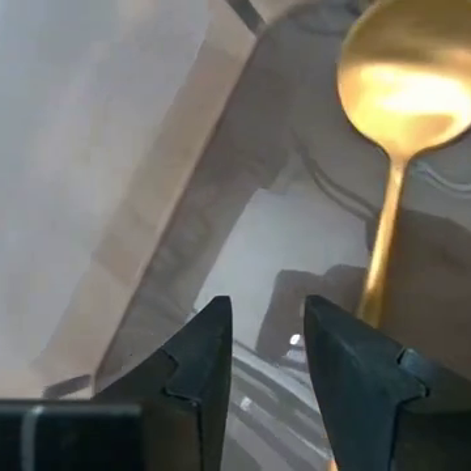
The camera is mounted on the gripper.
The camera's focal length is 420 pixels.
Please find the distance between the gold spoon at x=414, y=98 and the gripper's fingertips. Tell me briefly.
Around 2.7 inches, I'd say.
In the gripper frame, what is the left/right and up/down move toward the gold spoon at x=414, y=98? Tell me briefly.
You'd move 1.5 inches to the right and 2.0 inches up.
